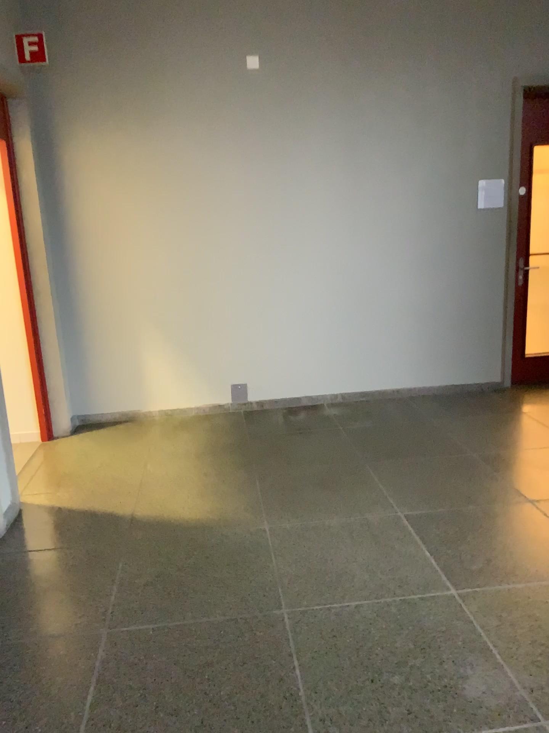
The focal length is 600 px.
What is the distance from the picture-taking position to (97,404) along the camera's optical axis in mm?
4840

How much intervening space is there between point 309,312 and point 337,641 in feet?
10.0

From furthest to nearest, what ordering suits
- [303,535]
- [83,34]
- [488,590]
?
1. [83,34]
2. [303,535]
3. [488,590]

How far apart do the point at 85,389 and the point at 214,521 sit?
2.16m

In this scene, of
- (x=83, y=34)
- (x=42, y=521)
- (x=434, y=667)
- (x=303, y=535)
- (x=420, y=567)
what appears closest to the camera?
(x=434, y=667)

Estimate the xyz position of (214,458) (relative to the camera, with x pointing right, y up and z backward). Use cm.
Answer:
(-39, -65, -397)

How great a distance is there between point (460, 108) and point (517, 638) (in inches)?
156

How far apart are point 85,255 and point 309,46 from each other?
2272 millimetres

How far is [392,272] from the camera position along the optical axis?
4.89 m

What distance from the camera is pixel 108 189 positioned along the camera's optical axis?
4508 mm

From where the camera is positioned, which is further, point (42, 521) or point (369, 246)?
point (369, 246)

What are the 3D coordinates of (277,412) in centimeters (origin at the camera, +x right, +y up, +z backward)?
(3, -43, -482)

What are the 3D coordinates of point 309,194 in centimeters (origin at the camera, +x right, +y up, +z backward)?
(28, 127, -469)

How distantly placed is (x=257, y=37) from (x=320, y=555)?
3.66 meters

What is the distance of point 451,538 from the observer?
110 inches

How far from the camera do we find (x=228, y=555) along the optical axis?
2.77 meters

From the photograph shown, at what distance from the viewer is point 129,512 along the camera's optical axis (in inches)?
127

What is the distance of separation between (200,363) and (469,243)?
7.82 feet

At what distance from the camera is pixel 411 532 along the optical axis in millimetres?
2873

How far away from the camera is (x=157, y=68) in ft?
14.3

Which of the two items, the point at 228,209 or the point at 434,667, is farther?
the point at 228,209

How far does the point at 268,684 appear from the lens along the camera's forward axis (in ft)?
6.45
